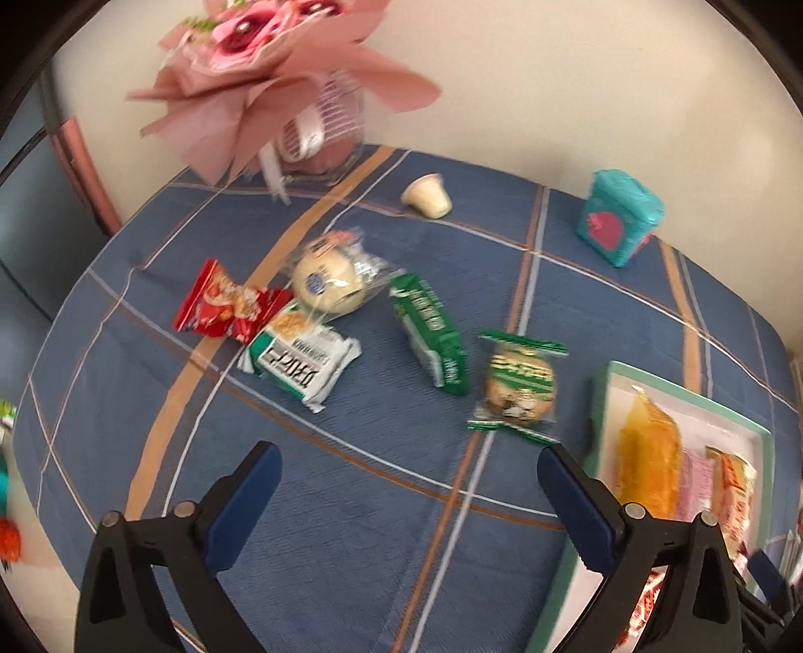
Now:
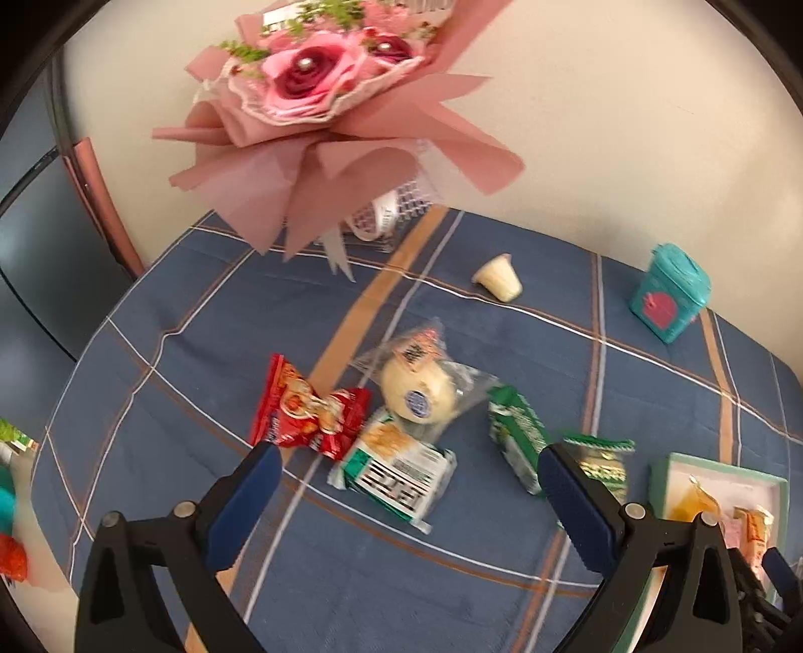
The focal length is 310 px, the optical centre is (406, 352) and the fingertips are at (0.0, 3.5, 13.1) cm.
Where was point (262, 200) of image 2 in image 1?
[213, 138]
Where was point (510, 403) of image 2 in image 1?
[410, 287]
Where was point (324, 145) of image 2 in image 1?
[253, 85]
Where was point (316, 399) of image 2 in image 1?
[233, 287]
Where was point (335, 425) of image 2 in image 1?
[249, 312]
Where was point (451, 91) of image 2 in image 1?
[360, 29]
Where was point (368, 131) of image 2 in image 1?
[288, 70]
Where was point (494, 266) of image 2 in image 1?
[421, 185]
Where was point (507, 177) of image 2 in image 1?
[423, 100]
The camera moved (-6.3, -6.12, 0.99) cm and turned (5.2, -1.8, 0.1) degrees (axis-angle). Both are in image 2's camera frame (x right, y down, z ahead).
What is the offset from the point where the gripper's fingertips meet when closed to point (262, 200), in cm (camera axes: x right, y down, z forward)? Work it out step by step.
Same point in image 1: (213, 138)
Lens distortion: too large to triangulate
Estimated depth ≈ 21.2 cm
Right of the camera ≈ -11.8 cm
Down from the camera ≈ -12.5 cm
From the fingertips = (right, down, depth) - fingertips = (-11.8, -12.5, 21.2) - (0.0, 3.5, 13.1) = (-11.8, -16.0, 8.1) cm
Would the fingertips close on that exact spot? no
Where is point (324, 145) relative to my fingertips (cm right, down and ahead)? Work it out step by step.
Same point in image 1: (253, 85)
Lens distortion: too large to triangulate
Estimated depth ≈ 16.7 cm
Right of the camera ≈ -5.5 cm
Down from the camera ≈ -13.8 cm
From the fingertips = (right, down, depth) - fingertips = (-5.5, -13.8, 16.7) - (0.0, 3.5, 13.1) = (-5.5, -17.3, 3.6) cm
Would the fingertips close on that exact spot? no
